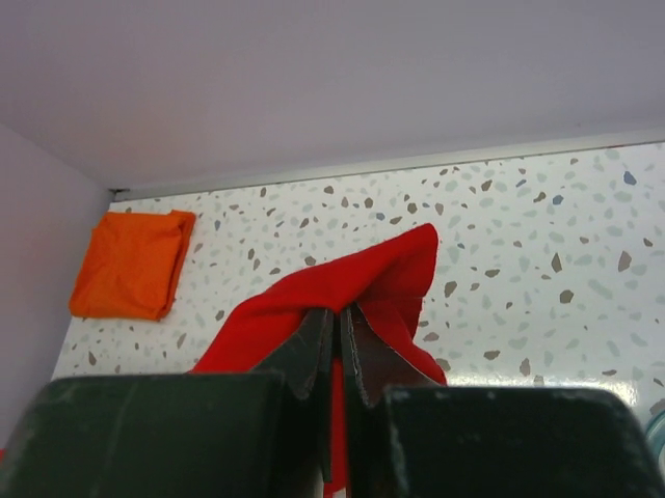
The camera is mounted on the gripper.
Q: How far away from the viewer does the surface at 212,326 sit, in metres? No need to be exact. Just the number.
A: 0.66
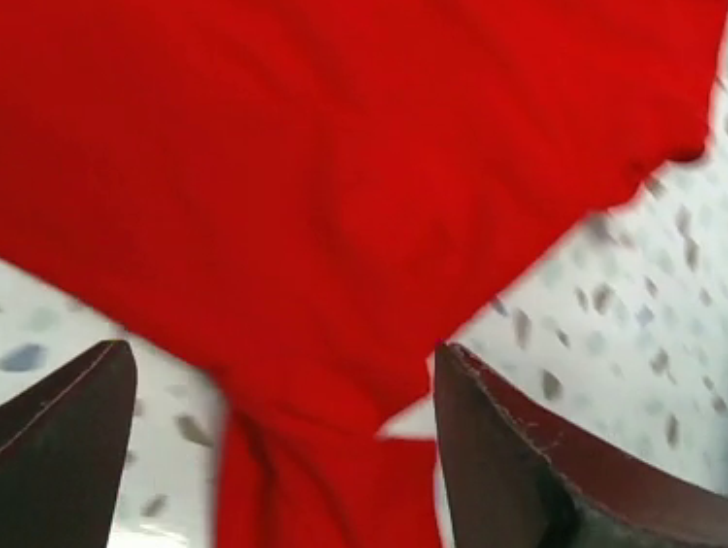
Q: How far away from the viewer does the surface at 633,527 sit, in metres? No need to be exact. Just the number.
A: 0.07
